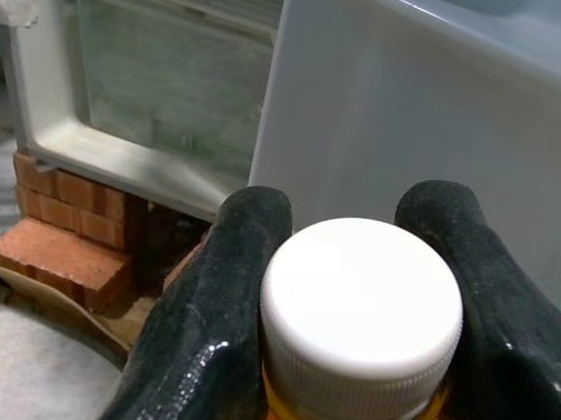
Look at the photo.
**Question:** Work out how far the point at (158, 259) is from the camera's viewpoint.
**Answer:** 88.5 cm

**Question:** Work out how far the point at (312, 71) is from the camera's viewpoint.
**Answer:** 35.2 cm

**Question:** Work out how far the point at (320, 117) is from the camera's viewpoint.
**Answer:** 36.5 cm

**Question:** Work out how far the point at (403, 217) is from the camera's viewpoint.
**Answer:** 8.7 cm

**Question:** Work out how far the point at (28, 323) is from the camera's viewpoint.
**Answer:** 75.3 cm

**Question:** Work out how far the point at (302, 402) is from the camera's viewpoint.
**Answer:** 6.3 cm

